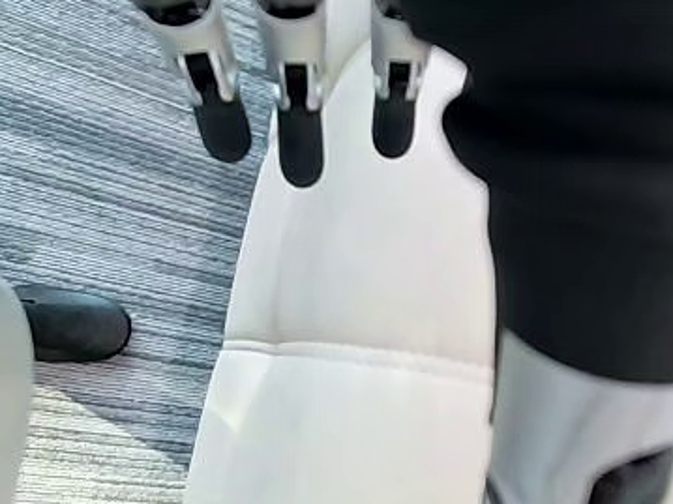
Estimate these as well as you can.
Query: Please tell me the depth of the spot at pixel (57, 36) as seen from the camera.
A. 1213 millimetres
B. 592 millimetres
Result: B
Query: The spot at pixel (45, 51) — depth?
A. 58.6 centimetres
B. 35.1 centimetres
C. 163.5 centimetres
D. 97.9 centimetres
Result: A
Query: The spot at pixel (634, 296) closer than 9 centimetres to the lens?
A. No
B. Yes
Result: B
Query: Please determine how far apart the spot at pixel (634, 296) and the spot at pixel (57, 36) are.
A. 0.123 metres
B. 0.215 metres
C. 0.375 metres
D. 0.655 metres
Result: D
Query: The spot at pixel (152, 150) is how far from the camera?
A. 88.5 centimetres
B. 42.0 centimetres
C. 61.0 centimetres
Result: C
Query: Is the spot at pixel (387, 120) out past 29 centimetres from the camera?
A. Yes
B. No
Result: B
